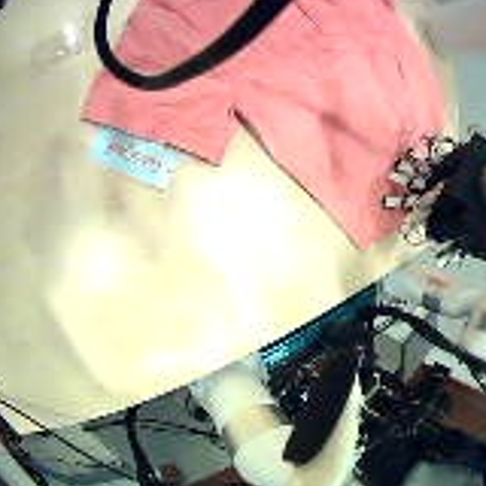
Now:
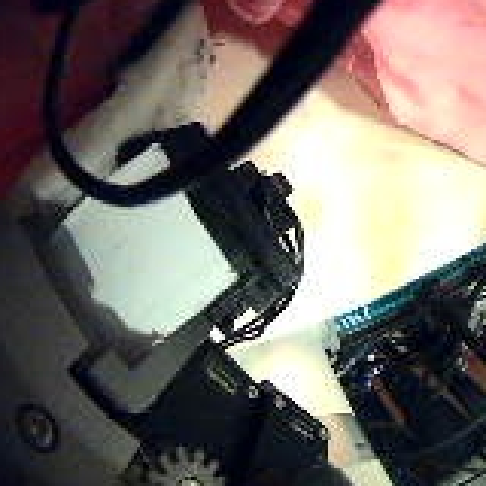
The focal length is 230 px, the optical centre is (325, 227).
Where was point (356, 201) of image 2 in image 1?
[259, 283]
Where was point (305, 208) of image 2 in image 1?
[233, 289]
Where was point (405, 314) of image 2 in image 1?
[314, 350]
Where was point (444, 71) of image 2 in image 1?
[302, 207]
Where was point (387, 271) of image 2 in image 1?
[285, 318]
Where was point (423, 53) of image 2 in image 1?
[288, 202]
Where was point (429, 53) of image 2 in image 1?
[292, 201]
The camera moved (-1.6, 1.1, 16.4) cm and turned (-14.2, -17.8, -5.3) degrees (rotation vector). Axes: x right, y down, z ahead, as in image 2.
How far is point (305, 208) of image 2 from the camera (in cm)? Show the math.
Match in image 1: (233, 289)
Lens distortion: too large to triangulate
Estimated depth ≈ 14.6 cm
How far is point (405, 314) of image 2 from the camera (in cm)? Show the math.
Match in image 1: (314, 350)
Lens distortion: too large to triangulate
Estimated depth ≈ 33.8 cm
